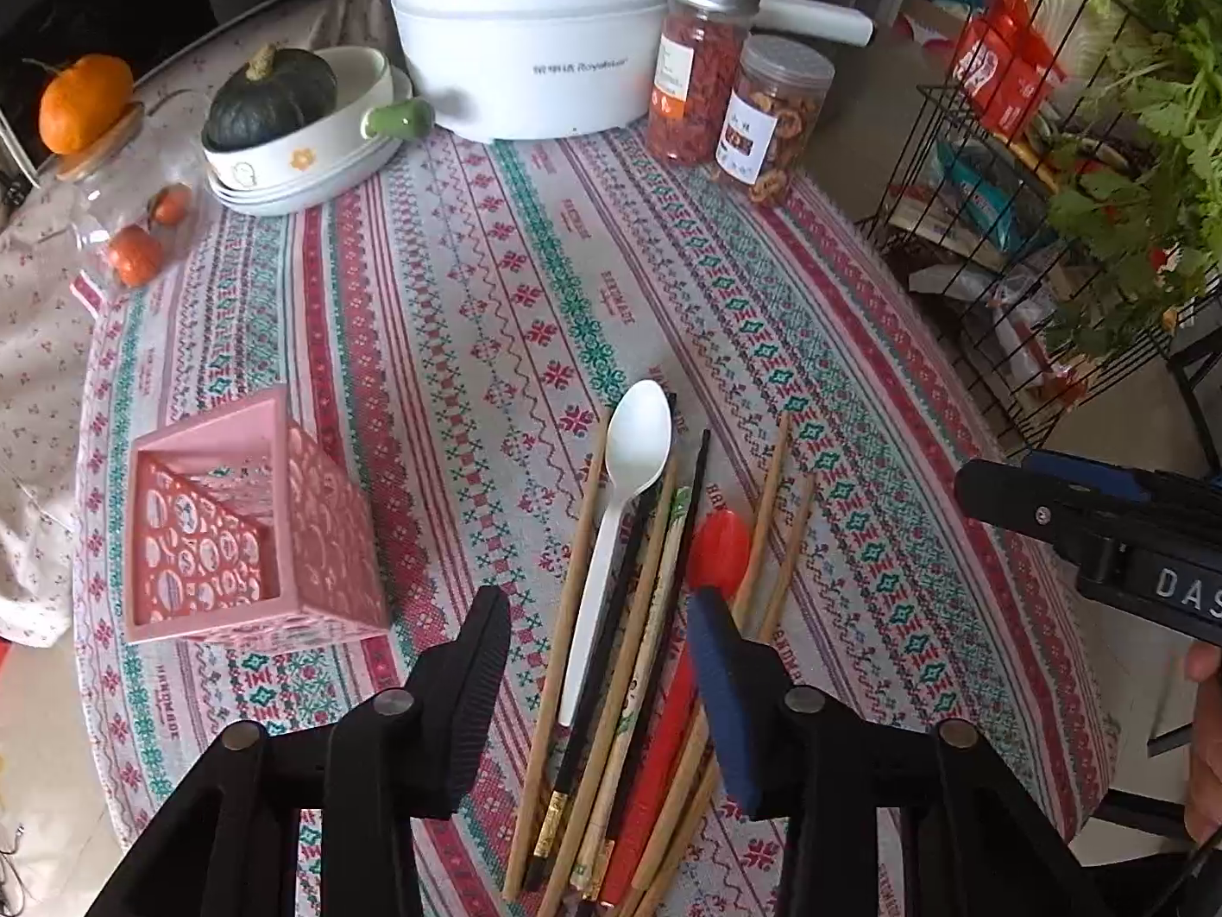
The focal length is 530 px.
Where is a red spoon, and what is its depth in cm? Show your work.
Location: (718, 553)
Edges: (691, 545), (749, 558)
Size in pixels = √((749 - 691)² + (558 - 545)²) = 59 px
True size ≈ 2.8 cm
Distance = focal length · true size / size in pixels = 530 · 2.8 / 59 = 25.2 cm
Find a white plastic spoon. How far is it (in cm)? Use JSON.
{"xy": [639, 437], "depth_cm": 25.2}
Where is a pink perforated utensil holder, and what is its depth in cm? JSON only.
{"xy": [248, 527], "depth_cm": 21.9}
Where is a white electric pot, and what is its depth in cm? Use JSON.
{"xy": [532, 30], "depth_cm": 24.8}
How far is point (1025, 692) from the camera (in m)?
0.209
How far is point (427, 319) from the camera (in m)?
0.285
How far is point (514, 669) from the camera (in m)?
0.219
